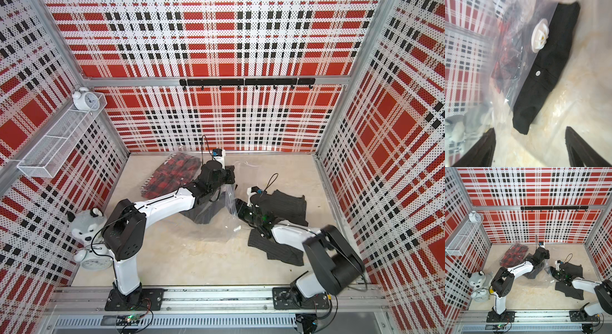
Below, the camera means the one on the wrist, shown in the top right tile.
* **nearer to lens (the round white valve @ (540,36) / the spot at (486,153)):** The spot at (486,153).
* **camera-to-spot at (489,112) distance:** 524 millimeters.
* **estimated depth of the folded shirt @ (546,75):** 183 millimeters.
* **the spot at (609,103) camera range:** 122 millimeters.
* **the spot at (592,97) observed depth:** 139 millimeters.
* **camera range to the spot at (558,121):** 182 millimeters.
* **spatial distance the folded shirt @ (546,75) to the round white valve @ (540,36):** 68 millimeters.
